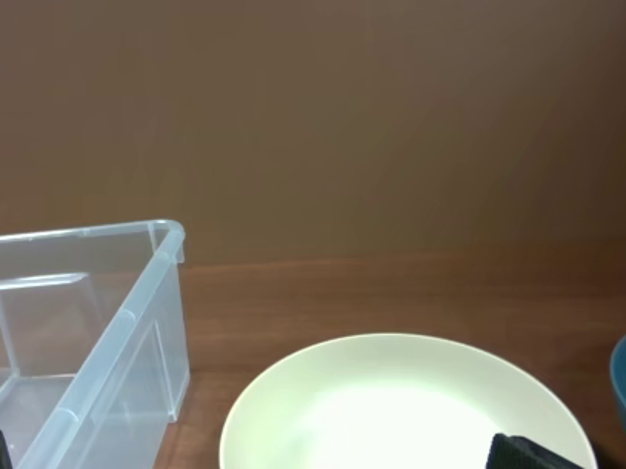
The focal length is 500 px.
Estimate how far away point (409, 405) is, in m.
0.36
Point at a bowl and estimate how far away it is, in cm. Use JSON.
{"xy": [363, 423], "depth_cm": 35.6}
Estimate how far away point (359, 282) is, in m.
0.56
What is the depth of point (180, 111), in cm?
56.5
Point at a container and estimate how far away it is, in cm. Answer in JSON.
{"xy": [11, 334], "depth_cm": 44.9}
